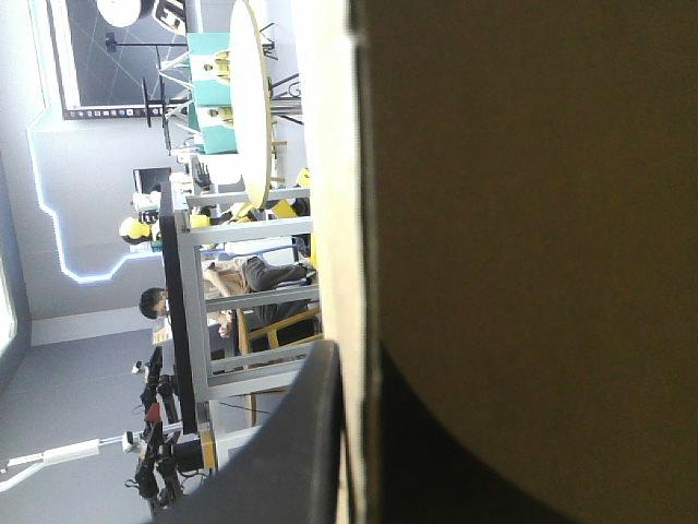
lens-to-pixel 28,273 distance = 4.26 m
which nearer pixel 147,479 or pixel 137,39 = pixel 147,479
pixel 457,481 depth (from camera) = 0.07 m
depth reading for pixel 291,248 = 3.56 m
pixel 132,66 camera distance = 4.03 m
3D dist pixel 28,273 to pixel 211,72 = 2.60 m
